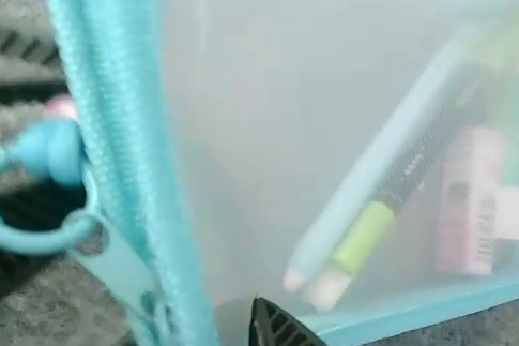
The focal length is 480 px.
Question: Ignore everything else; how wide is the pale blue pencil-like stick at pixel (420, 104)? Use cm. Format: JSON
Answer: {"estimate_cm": 1.1}

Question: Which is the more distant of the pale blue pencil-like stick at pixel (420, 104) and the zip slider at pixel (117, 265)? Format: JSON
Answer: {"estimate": "pale blue pencil-like stick"}

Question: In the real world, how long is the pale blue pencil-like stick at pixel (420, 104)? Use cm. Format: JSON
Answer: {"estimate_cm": 12.7}

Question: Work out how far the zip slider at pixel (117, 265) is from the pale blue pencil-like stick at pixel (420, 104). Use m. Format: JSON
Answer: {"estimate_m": 0.141}

